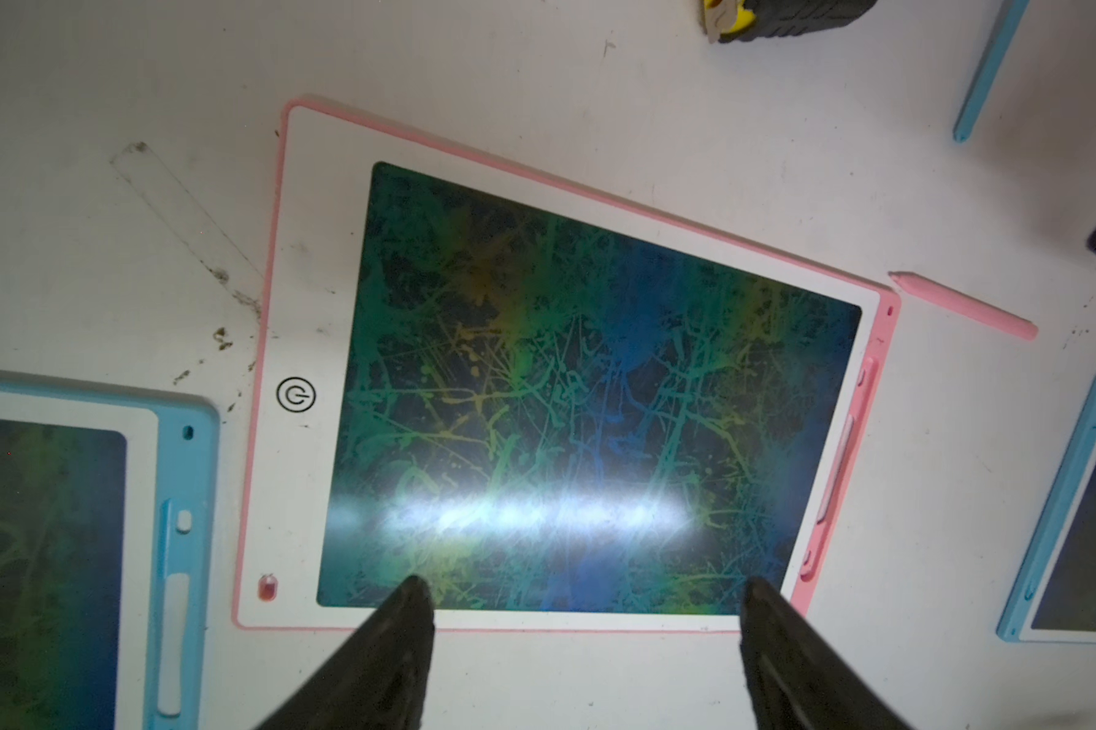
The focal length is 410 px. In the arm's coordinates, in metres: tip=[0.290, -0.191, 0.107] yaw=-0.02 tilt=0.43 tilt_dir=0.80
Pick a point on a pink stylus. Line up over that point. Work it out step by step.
Pink stylus: pixel (926, 289)
Where the gripper would land: (523, 453)
Error right in the picture: about 0.223 m
Error up in the picture: about 0.066 m
Picture right, in the arm's axes = (cos(yaw), sin(yaw)) = (cos(-0.02), sin(-0.02)) = (1.000, -0.020)
Picture up, in the arm's axes = (-sin(yaw), cos(yaw)) = (0.020, 1.000)
Move = error right * picture right + error up * picture up = 0.223 * (1.000, -0.020) + 0.066 * (0.020, 1.000) = (0.224, 0.062) m
Goal = tip + move = (0.290, -0.191) + (0.224, 0.062) = (0.514, -0.129) m
Length of the move = sqrt(0.224^2 + 0.062^2) = 0.232 m
Lined up before the move (within 0.02 m)? 0.232 >= 0.02, so no
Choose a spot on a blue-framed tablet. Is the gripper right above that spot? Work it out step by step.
Blue-framed tablet: pixel (108, 461)
Where the gripper would land: (523, 453)
Error right in the picture: about -0.145 m
Error up in the picture: about 0.011 m
Picture right, in the arm's axes = (cos(yaw), sin(yaw)) = (cos(-0.02), sin(-0.02)) = (1.000, -0.020)
Picture up, in the arm's axes = (-sin(yaw), cos(yaw)) = (0.020, 1.000)
Move = error right * picture right + error up * picture up = -0.145 * (1.000, -0.020) + 0.011 * (0.020, 1.000) = (-0.145, 0.014) m
Goal = tip + move = (0.290, -0.191) + (-0.145, 0.014) = (0.145, -0.177) m
Length of the move = sqrt((-0.145)^2 + 0.014^2) = 0.146 m
Lined up (within 0.02 m)? 0.146 >= 0.02, so no
